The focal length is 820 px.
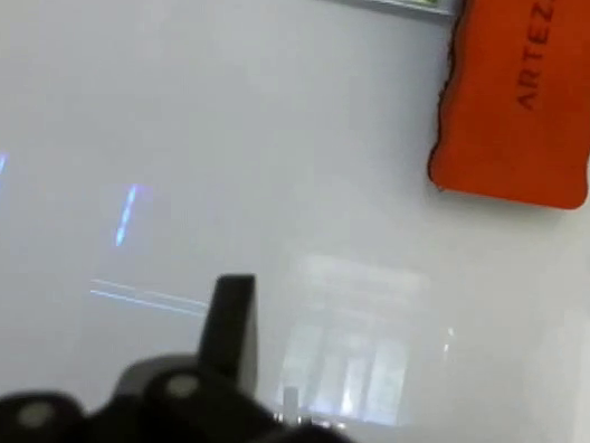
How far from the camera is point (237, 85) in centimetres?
34.1

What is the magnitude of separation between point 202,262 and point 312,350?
2.20 inches

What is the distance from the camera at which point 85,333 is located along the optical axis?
1.063 feet

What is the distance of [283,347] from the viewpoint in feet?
1.054

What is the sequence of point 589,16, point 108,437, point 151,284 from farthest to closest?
point 151,284, point 589,16, point 108,437

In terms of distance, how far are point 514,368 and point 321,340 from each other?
7.6 centimetres

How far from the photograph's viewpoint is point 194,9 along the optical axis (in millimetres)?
348

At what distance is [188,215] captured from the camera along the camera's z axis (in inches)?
13.04

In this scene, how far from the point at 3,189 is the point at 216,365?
238mm

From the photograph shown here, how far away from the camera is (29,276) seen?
0.328 meters

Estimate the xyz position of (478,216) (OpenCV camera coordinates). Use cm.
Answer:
(7.4, -0.2, 32.6)

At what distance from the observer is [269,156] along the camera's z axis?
1.097ft

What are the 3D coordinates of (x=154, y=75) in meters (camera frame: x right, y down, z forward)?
(-0.058, -0.061, 0.343)

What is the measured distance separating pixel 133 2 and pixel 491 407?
8.72 inches

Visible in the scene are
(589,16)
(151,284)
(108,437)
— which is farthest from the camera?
(151,284)

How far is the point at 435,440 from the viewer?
0.314 meters

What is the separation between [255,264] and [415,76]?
10.1cm

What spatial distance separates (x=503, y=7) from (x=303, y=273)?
125 millimetres

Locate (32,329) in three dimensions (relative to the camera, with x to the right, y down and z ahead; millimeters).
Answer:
(-102, 42, 324)

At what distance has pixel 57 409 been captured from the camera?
10.9cm

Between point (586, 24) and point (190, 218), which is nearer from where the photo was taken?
point (586, 24)

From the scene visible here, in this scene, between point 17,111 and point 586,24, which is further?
point 17,111

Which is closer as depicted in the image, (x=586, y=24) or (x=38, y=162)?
(x=586, y=24)
